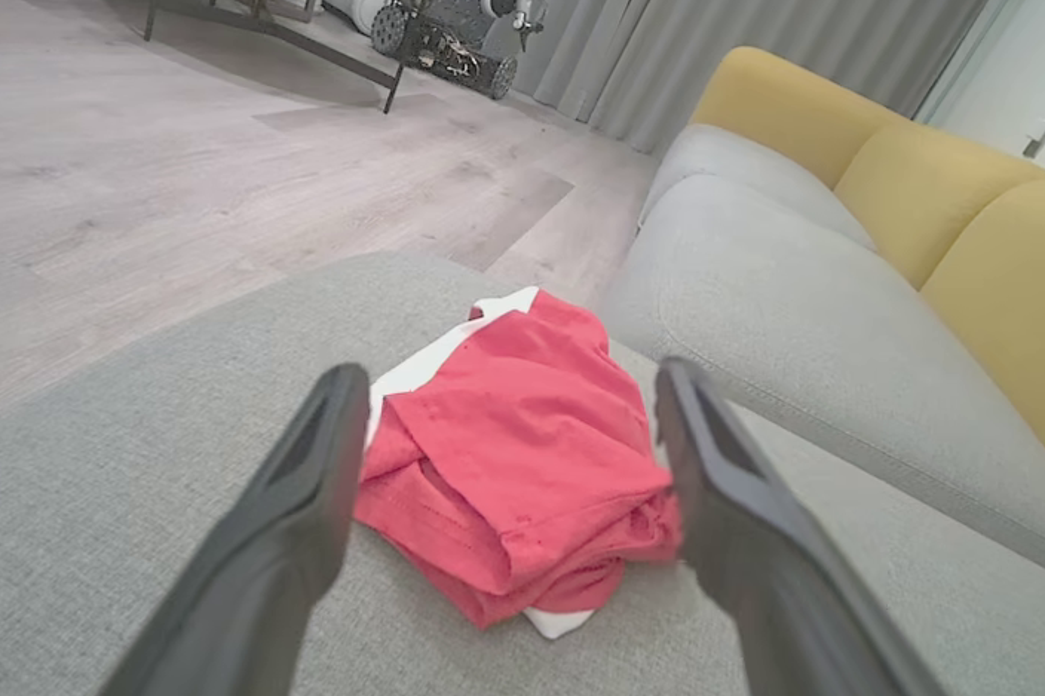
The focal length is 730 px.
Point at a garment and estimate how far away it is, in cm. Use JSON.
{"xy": [515, 484], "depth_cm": 29.3}
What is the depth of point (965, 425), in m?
0.771
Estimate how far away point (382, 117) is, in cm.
231.3
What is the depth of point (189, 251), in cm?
115.5
